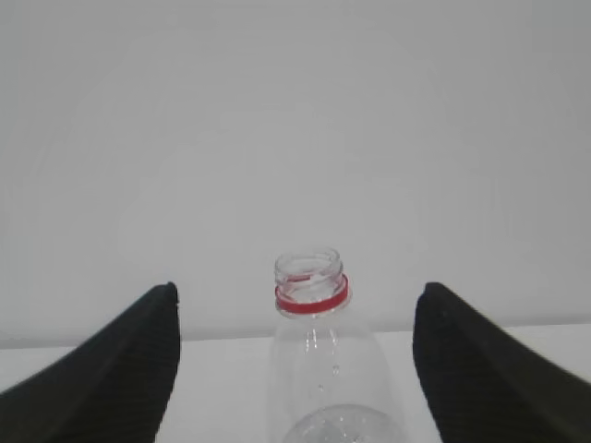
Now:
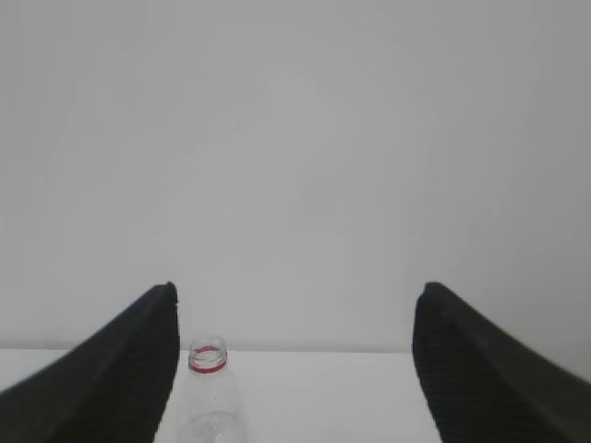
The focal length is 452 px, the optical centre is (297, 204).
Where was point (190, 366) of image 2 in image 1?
[279, 303]
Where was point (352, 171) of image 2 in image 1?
[502, 40]
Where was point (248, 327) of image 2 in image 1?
[375, 301]
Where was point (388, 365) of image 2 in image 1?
out of view
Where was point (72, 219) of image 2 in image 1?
[137, 178]
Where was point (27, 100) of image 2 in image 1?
[63, 29]
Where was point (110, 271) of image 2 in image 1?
[191, 242]
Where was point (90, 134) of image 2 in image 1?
[139, 60]
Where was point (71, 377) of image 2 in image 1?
on the gripper
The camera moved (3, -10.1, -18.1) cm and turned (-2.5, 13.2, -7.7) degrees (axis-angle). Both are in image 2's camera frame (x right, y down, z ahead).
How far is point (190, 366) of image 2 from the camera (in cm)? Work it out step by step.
Same point in image 1: (279, 303)
Lens distortion: small
With the camera's turn undone = (279, 303) rotated by (2.5, -13.2, 7.7) degrees = (160, 275)
Disparity in y = 275 - 366 = -91 px
Pixels from centre = 275 - 204 = 71 px
Depth = (focal length * move down - pixels from centre * move ahead) / disparity = (452 * (-10.1) - 71 * (-18.1)) / (-91) = (-4565.2 - (-1285.1)) / (-91) = -3280.1 / (-91) = 36.0 cm
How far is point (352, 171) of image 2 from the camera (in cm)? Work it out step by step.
Same point in image 1: (502, 40)
Lens distortion: small
With the camera's turn undone = (502, 40) rotated by (2.5, -13.2, 7.7) degrees = (408, 52)
Disparity in y = 52 - 171 = -119 px
Pixels from centre = 52 - 204 = -152 px
Depth = (focal length * move down - pixels from centre * move ahead) / disparity = (452 * (-10.1) - (-152) * (-18.1)) / (-119) = (-4565.2 - 2751.2) / (-119) = -7316.4 / (-119) = 61.5 cm
